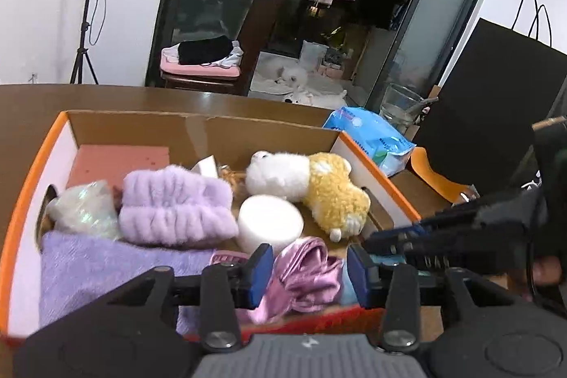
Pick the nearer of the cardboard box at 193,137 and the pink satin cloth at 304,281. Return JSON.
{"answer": "pink satin cloth"}
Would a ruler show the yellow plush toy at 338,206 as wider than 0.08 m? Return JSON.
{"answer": false}
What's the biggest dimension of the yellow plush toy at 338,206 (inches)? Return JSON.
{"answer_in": 3.9}
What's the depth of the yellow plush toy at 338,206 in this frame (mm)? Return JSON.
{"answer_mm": 303}
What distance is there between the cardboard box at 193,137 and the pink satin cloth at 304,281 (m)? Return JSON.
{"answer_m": 0.190}
